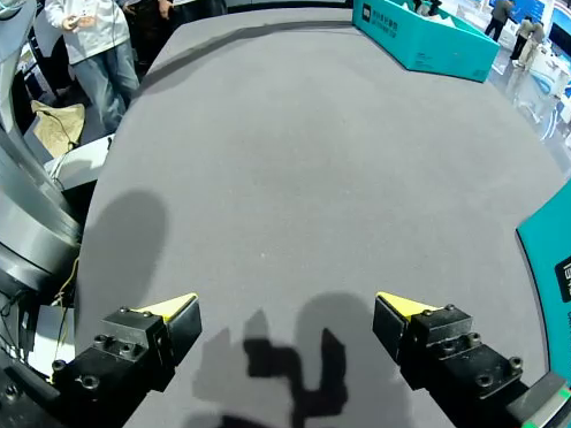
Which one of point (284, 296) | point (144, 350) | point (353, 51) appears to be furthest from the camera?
point (353, 51)

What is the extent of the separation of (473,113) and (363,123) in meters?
0.29

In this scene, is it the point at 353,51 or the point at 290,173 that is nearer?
the point at 290,173

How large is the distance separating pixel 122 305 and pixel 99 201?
0.17m

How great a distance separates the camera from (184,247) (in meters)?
0.25

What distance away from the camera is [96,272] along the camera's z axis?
0.23 metres

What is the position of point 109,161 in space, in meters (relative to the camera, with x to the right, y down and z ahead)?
(-0.294, -0.087, 0.325)

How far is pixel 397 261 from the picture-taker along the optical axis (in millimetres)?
232

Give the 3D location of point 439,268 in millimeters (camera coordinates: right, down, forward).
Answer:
(168, 60, 224)

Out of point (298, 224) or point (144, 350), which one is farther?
point (298, 224)

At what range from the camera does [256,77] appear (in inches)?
16.22

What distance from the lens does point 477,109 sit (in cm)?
37.3

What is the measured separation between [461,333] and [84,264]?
1.217ft

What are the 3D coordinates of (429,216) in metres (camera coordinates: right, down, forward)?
(0.172, 0.004, 0.255)

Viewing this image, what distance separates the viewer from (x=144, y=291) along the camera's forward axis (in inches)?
8.77

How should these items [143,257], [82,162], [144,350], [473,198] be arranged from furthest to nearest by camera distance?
[82,162]
[473,198]
[143,257]
[144,350]

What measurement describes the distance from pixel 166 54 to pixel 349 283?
733 millimetres

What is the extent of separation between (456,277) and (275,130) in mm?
301

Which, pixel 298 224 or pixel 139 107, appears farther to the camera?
pixel 139 107

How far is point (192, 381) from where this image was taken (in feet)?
0.58

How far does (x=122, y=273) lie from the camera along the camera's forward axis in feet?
0.76

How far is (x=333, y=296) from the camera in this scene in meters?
0.22

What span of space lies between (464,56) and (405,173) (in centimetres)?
45.1
